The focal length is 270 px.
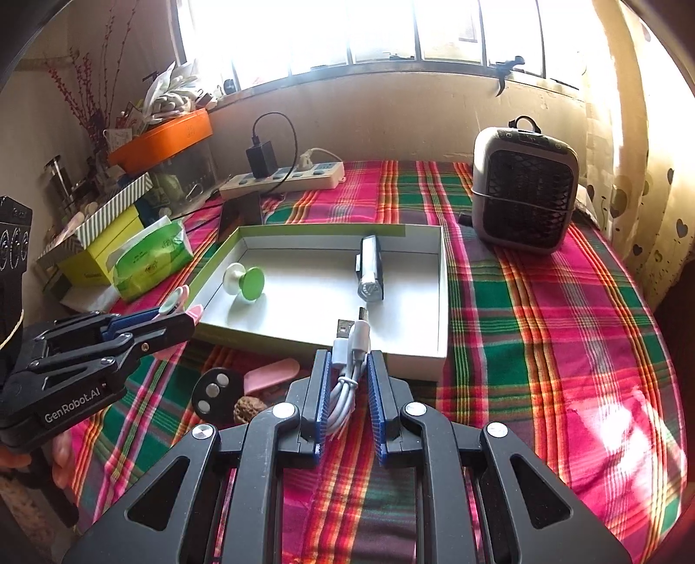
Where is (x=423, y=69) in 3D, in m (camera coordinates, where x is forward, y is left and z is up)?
(0.374, -0.154, 0.437)

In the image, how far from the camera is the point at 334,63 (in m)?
0.410

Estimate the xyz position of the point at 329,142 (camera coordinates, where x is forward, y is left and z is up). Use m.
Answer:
(0.532, 0.036, 0.331)

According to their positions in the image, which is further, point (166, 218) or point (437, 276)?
point (166, 218)

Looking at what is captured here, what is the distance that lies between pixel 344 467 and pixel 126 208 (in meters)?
0.539

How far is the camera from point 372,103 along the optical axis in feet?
1.483

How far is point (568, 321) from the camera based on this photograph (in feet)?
0.601

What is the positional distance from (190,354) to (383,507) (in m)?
0.214

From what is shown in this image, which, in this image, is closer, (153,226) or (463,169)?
(153,226)

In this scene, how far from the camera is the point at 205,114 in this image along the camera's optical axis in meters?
0.467

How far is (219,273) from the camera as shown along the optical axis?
0.927 feet

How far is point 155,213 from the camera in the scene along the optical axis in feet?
1.701

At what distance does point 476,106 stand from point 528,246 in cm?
36.7

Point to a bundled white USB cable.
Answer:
[350,360]

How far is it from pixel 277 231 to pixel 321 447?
0.266 m

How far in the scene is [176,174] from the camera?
47.9 centimetres

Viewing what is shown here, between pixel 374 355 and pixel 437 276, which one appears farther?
pixel 437 276

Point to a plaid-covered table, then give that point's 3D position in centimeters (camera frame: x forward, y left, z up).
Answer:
(543, 325), at (18.6, -17.3, -3.0)

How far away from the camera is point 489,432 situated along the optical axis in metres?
0.063
